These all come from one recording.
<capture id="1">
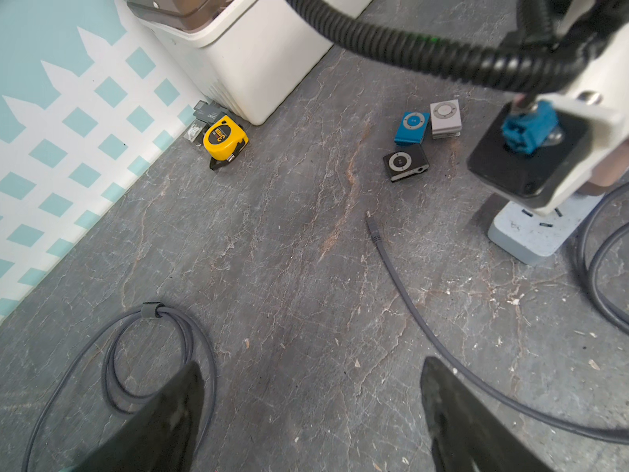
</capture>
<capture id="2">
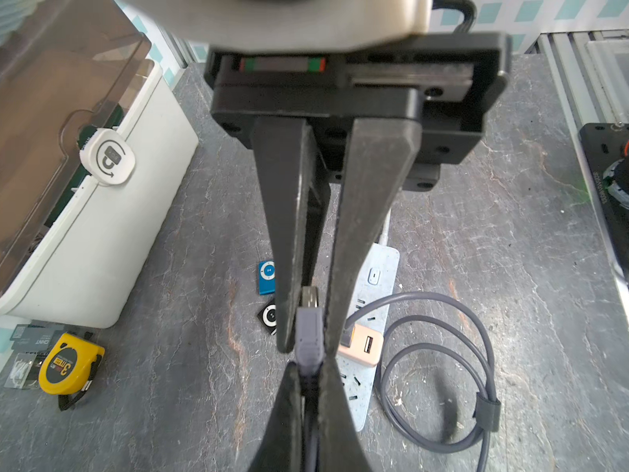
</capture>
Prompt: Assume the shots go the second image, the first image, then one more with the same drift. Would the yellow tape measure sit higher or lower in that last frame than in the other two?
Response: Higher

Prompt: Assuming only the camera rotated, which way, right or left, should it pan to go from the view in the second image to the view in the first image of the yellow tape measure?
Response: Left

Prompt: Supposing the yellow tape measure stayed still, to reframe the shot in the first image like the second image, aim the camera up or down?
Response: Up

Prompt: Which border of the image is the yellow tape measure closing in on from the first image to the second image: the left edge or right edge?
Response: Left edge

